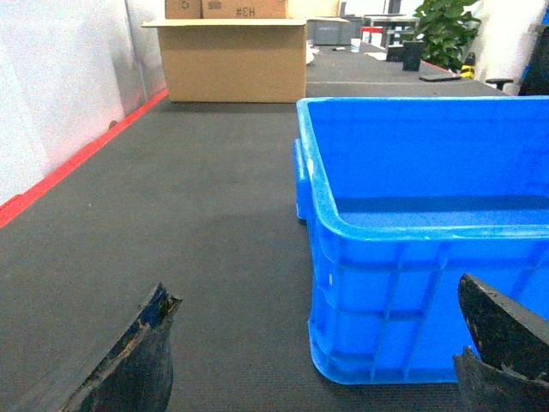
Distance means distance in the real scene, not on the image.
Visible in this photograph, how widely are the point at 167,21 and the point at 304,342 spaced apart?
102.8 cm

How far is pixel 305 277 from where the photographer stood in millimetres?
421

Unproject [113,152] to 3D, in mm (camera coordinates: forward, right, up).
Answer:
(785, -384, 141)

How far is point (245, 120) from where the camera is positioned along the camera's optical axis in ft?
3.210

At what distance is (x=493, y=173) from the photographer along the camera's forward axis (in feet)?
1.768

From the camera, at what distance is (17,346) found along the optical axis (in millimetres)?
342

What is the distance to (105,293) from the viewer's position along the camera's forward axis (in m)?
0.402

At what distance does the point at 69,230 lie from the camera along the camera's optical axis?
1.683ft

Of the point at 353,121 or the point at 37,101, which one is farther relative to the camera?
the point at 37,101

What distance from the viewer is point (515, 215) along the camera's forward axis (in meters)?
0.520

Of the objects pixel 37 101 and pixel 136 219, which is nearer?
pixel 136 219

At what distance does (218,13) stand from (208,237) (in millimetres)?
845

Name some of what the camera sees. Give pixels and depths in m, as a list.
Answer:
- white wall [60,103]: 0.743 m

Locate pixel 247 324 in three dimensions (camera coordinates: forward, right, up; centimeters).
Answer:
(36.2, -3.7, -11.6)

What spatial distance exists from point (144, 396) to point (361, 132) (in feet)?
1.549

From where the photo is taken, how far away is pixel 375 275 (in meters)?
0.234

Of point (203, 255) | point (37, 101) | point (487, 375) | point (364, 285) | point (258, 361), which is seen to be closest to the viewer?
point (487, 375)

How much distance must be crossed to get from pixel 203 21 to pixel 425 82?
0.958 m
